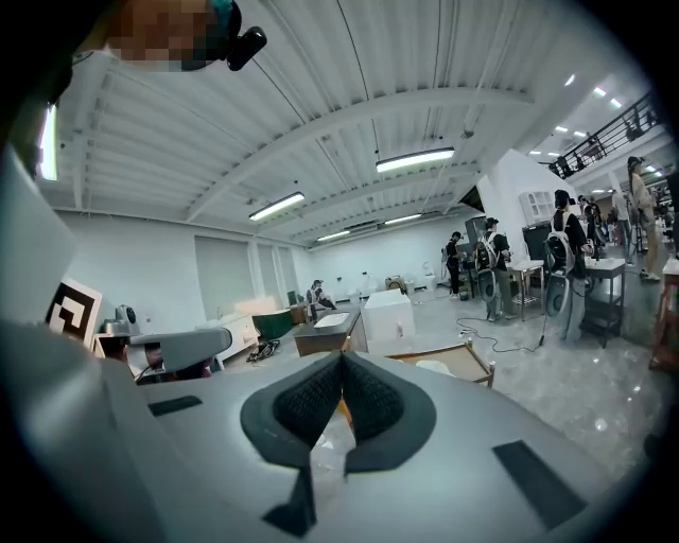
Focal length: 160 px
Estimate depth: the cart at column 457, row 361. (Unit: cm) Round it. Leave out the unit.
61
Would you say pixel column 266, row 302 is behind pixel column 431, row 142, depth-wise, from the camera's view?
yes
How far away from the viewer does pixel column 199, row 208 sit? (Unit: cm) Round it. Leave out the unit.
198
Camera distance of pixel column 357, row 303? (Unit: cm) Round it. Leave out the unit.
582
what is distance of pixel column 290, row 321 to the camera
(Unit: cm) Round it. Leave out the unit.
402
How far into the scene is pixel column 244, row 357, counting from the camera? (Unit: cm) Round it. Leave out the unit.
249
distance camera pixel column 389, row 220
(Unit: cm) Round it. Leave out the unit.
493
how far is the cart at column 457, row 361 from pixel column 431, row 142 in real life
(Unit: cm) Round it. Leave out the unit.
293
